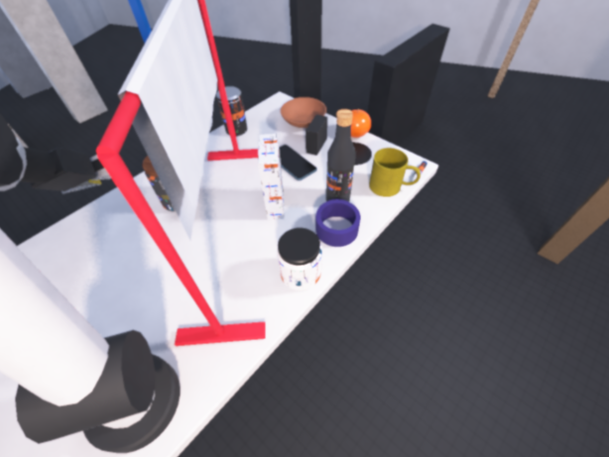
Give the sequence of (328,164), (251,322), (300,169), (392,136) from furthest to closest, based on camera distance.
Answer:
(392,136) > (300,169) > (328,164) > (251,322)

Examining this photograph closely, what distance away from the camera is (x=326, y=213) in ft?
2.416

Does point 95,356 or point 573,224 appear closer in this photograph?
point 95,356

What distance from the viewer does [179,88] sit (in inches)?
16.68

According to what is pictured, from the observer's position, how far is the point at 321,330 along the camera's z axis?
1.442 metres

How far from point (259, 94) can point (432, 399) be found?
7.996ft

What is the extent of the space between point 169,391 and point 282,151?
0.629 meters

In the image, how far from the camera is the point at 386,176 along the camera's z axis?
74.2 cm

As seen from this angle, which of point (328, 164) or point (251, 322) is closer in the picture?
point (251, 322)

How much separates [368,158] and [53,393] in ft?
2.564

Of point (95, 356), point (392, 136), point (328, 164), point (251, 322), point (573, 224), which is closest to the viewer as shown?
point (95, 356)

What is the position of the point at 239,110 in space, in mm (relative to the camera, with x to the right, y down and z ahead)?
(-179, -325, 899)

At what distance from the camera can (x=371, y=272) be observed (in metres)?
1.620

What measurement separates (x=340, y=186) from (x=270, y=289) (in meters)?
0.272

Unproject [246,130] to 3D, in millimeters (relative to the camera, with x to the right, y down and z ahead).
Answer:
(-171, -290, 961)

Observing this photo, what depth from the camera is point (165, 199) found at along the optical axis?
74.1 cm

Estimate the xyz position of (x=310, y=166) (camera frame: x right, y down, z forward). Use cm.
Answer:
(1.7, -16.5, 85.7)

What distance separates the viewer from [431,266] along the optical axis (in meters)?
1.632

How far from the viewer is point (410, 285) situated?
5.151 feet

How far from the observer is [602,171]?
2029 millimetres

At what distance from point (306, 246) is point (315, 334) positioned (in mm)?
958

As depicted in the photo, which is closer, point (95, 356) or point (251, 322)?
point (95, 356)

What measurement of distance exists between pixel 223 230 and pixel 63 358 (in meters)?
0.430
